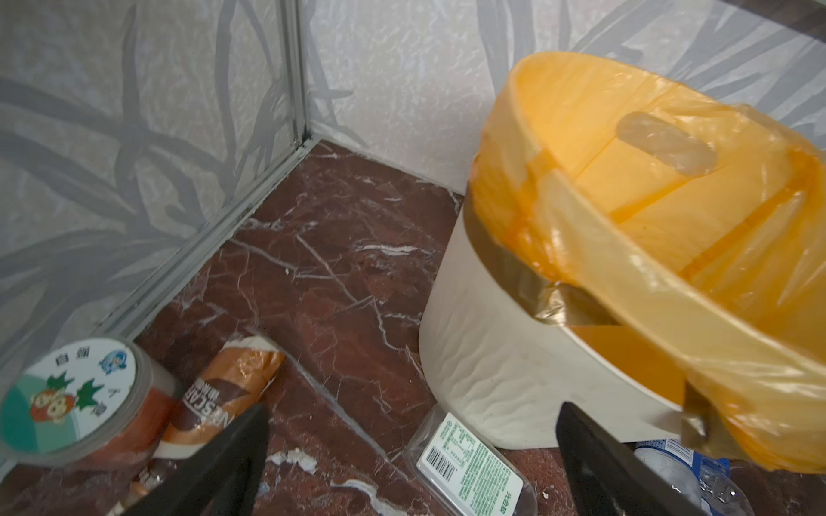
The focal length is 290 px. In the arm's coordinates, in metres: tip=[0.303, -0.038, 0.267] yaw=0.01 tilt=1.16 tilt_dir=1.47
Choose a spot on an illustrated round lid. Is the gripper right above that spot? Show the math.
Illustrated round lid: at (67, 394)
Where the gripper would land: (348, 483)
Offset right in the picture ≈ -0.216 m
Offset up in the picture ≈ 0.045 m
Picture right, in the arm's axes = (cos(yaw), sin(yaw)) = (cos(0.01), sin(0.01)) = (1.000, 0.010)
Picture up, in the arm's axes = (-sin(yaw), cos(yaw)) = (-0.010, 1.000)
Move = offset right * picture right + offset up * picture up = -0.216 * (1.000, 0.010) + 0.045 * (-0.010, 1.000) = (-0.216, 0.043) m
Target = tip + move = (0.303, -0.038) + (-0.216, 0.043) = (0.087, 0.005) m
Distance to move = sqrt((-0.216)^2 + 0.043^2) = 0.220 m
Lined up (within 0.02 m)? 0.220 >= 0.02, so no
